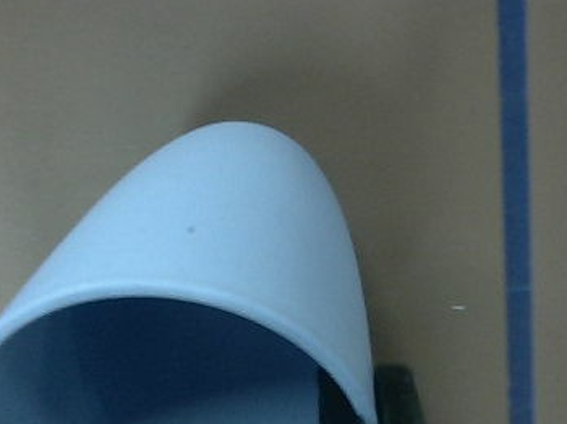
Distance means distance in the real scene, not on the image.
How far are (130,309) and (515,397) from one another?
15.4cm

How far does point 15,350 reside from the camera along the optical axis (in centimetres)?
15.7

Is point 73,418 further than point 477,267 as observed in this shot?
No

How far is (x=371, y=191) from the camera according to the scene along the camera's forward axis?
0.262m

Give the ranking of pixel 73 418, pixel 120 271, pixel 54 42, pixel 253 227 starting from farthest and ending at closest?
pixel 54 42, pixel 73 418, pixel 253 227, pixel 120 271

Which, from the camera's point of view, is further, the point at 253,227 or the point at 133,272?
the point at 253,227

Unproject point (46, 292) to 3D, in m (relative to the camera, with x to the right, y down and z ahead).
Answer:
(-0.040, 0.014, 0.129)

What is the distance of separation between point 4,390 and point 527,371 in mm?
196

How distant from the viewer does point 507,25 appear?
252 mm

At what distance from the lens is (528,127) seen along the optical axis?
0.260 metres

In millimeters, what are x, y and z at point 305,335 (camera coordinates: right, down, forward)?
(4, 22, 133)

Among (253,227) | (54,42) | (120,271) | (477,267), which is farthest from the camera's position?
(477,267)

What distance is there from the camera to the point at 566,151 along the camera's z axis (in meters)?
0.263

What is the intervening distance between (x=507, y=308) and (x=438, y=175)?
57mm

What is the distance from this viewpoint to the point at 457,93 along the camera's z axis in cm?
25.6

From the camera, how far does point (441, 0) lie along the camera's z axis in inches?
9.82

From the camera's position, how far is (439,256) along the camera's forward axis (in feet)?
0.881

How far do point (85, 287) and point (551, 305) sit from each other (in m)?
0.200

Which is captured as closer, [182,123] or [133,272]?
[133,272]

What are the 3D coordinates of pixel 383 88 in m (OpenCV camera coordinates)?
(0.034, -0.042, 0.255)

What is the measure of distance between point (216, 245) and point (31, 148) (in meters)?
0.136

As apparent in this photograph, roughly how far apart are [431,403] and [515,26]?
0.139 metres

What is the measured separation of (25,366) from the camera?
16.0 cm
